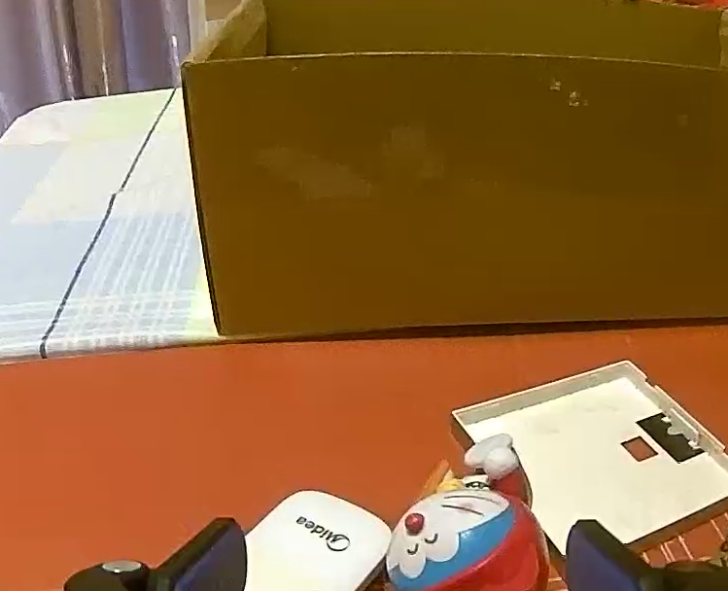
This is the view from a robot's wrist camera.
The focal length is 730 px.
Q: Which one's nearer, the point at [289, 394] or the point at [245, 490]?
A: The point at [245, 490].
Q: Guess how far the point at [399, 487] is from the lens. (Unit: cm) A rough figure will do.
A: Roughly 25 cm.
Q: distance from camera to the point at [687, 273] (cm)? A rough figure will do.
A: Roughly 32 cm.
